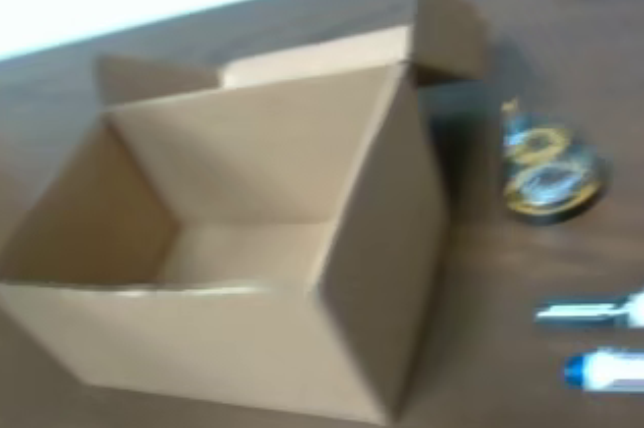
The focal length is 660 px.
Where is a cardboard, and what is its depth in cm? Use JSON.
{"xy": [217, 263], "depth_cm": 42.2}
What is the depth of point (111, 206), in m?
0.405
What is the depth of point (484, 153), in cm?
38.5
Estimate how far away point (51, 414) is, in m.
0.399
